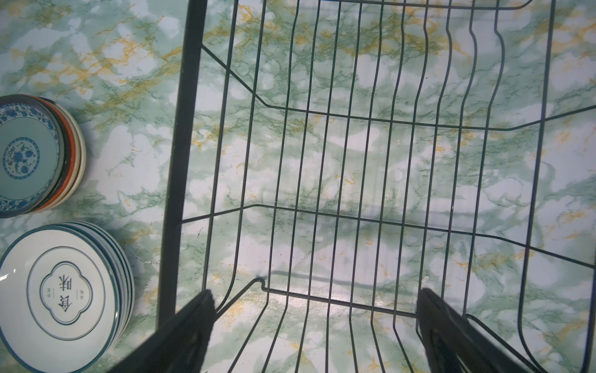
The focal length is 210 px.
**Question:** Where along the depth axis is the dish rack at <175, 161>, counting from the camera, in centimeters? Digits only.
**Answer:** 13.7

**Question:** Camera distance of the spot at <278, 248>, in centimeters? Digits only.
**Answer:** 28.0

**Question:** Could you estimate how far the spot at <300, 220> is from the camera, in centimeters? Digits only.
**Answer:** 27.8

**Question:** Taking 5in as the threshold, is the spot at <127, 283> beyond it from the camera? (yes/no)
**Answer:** yes

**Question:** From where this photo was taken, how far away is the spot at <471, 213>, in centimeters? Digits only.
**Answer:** 26.3

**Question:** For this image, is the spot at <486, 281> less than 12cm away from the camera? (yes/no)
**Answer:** no

